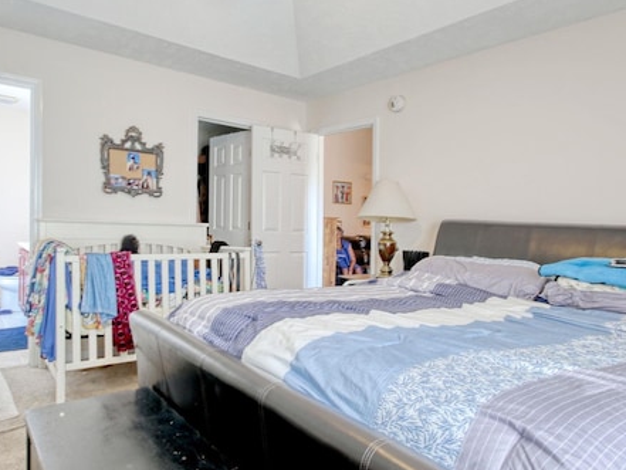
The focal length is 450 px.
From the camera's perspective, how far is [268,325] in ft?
5.07

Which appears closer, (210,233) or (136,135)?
(136,135)

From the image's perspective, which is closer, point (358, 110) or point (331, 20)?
point (331, 20)

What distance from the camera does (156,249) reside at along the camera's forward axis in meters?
3.77

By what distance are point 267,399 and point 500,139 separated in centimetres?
283

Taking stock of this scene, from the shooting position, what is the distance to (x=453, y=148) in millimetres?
3584

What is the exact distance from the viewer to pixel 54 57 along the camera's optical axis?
323 cm

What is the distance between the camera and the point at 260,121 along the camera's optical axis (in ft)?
14.9

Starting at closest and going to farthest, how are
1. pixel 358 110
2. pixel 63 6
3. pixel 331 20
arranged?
pixel 63 6, pixel 331 20, pixel 358 110

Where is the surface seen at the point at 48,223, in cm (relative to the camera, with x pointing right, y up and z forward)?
(-196, 9, 322)

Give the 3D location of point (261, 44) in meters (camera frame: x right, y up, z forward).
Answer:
(-0.43, 1.60, 3.69)

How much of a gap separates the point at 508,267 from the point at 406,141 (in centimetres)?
166

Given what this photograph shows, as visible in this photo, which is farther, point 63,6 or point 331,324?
point 63,6

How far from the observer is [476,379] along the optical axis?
110 cm

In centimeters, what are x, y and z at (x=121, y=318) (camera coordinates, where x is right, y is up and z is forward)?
(-120, -52, 277)

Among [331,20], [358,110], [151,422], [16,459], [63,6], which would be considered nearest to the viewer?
[151,422]

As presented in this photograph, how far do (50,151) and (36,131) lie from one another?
0.17 m

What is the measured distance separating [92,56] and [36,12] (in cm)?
68

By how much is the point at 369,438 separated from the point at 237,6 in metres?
3.35

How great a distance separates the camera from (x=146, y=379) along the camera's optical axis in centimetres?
188

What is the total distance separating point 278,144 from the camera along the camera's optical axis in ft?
14.9

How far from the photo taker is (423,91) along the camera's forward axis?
377 cm

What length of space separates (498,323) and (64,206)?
3.11m
